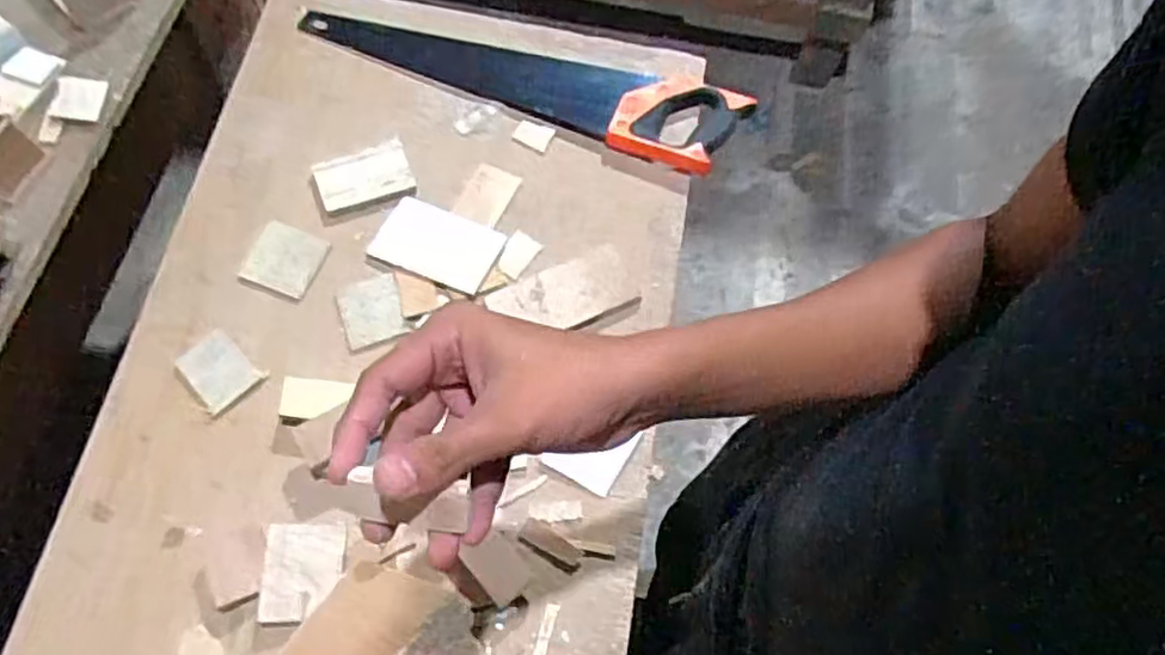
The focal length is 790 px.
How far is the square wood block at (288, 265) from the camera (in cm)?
82.4
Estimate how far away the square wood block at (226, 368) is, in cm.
77.3
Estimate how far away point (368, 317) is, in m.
0.807
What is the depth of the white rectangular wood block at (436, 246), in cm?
83.3
